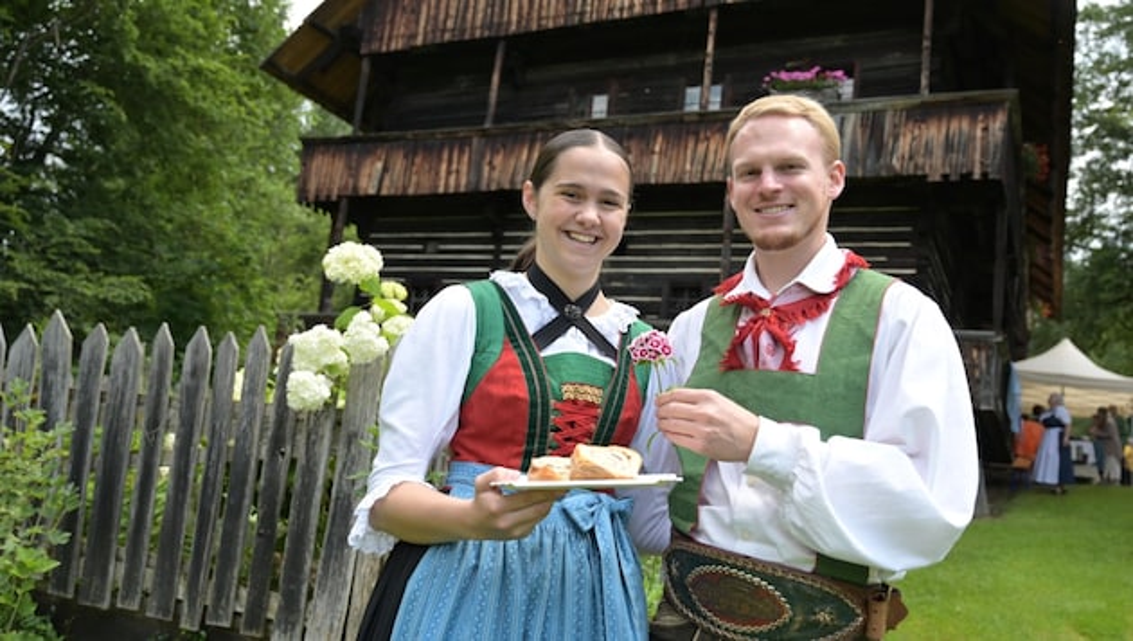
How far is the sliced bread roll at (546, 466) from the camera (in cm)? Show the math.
Edge pixels: (528, 468), (570, 468)
True size: about 6.9 cm
Apparent size = 570 - 528 = 42 px
Focal length: about 840 px
Distance = focal length * true size / apparent size = 840 * 6.9 / 42 = 138.0 cm
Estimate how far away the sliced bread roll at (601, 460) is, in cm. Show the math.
Edge pixels: (570, 463), (642, 462)
True size: about 12.2 cm
Apparent size = sqrt((642 - 570)^2 + (463 - 462)^2) = 72 px
Distance = focal length * true size / apparent size = 840 * 12.2 / 72 = 142.3 cm
